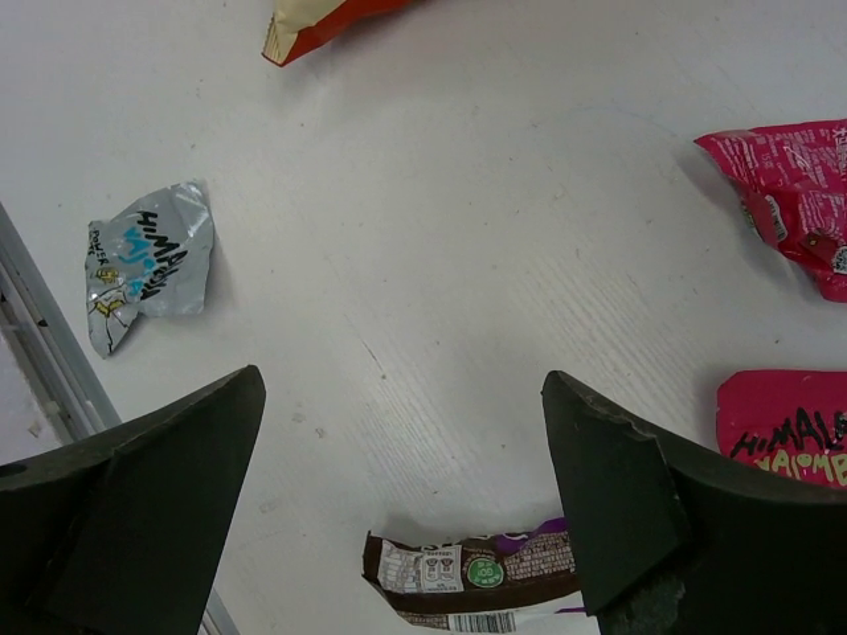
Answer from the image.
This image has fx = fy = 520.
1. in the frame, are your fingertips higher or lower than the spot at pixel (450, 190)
The fingertips are lower in the frame.
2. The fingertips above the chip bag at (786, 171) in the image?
No.
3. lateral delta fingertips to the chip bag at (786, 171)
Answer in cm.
It comes to 16.6 centimeters right.
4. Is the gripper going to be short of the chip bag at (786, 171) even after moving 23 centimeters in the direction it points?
No
